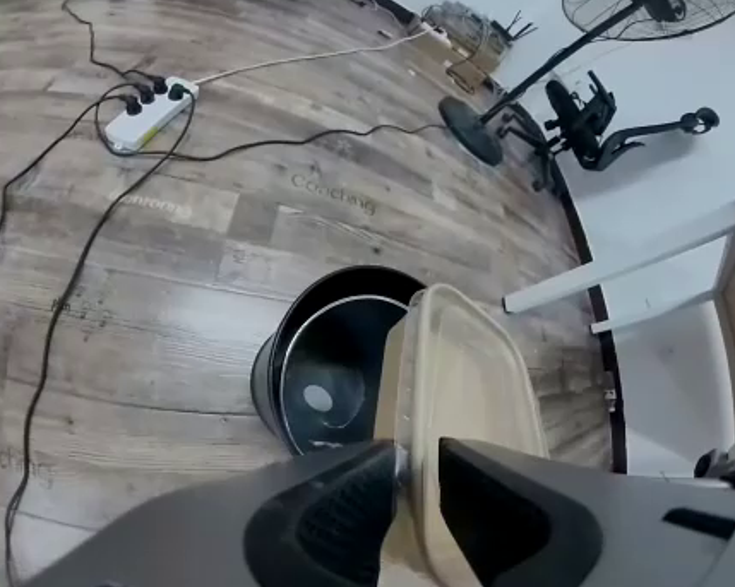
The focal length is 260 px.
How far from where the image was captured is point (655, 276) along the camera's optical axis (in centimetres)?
96.9

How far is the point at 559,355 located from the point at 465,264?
0.624m

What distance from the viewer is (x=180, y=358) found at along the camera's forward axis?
384 mm

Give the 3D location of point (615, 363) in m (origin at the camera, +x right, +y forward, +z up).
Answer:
(1.440, 1.085, -0.399)

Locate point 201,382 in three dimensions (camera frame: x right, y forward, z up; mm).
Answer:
(-271, 387, -137)

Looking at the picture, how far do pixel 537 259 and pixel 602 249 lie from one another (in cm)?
82.2

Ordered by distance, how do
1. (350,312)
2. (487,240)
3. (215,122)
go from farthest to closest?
(487,240) → (215,122) → (350,312)

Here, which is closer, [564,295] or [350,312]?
[350,312]

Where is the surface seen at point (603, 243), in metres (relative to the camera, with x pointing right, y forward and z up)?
(1.541, 1.308, 0.368)

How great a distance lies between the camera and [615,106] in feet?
2.761

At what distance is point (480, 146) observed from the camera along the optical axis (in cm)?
107.5

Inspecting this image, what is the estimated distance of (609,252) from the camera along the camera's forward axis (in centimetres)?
126.9

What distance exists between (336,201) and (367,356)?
37.8 centimetres

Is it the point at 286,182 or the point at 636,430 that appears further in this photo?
the point at 636,430

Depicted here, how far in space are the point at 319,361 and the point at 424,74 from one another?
1.512 m

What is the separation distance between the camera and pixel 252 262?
0.489m

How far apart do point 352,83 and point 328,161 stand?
457mm

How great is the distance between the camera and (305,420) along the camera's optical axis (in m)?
0.413

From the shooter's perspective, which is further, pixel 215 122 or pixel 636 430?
pixel 636 430

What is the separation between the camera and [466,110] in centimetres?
117.0

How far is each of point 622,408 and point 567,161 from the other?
1.864m

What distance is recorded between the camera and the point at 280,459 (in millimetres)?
395

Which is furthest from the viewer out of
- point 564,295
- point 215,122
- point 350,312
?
point 564,295
